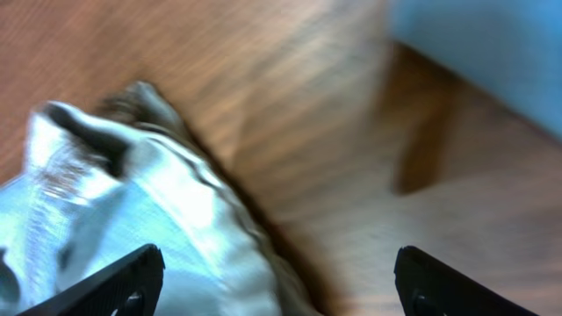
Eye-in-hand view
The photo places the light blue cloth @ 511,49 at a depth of 8.2cm.
